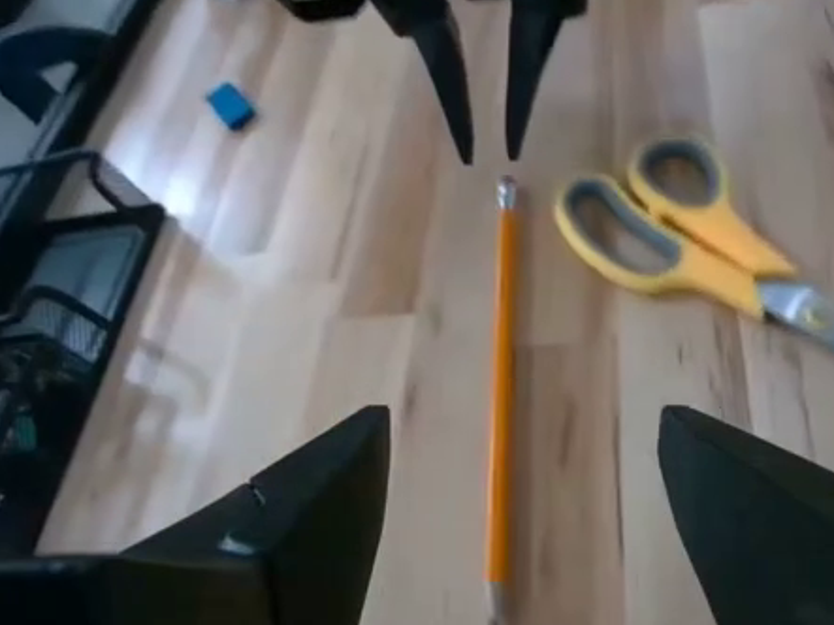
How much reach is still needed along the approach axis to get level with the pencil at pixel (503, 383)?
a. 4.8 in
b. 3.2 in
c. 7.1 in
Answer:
a
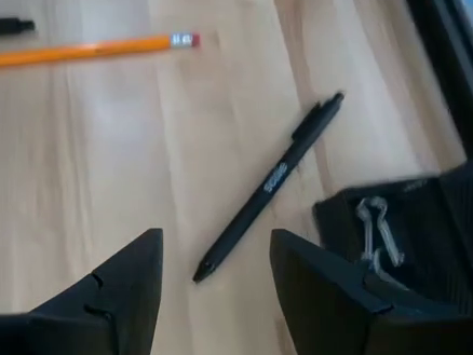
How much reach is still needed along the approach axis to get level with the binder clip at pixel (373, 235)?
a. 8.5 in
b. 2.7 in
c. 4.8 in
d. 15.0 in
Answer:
b
